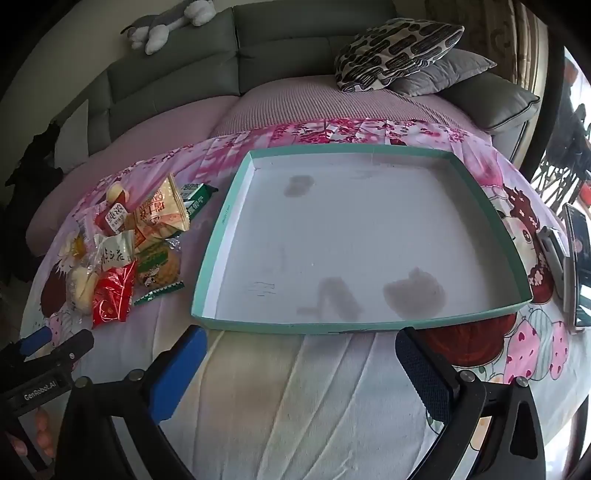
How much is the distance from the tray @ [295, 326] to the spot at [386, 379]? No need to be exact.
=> 8 cm
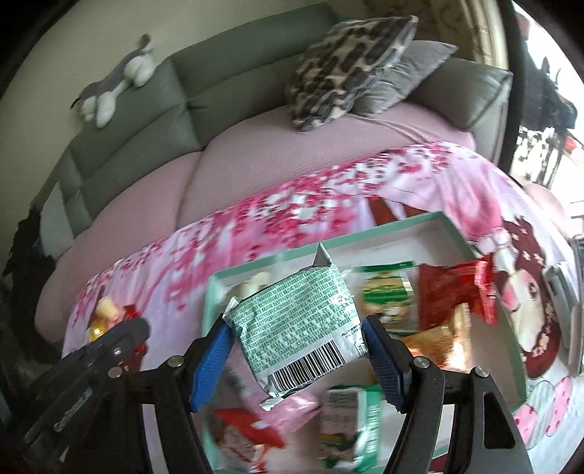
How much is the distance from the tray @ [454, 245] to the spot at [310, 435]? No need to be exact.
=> 24 cm
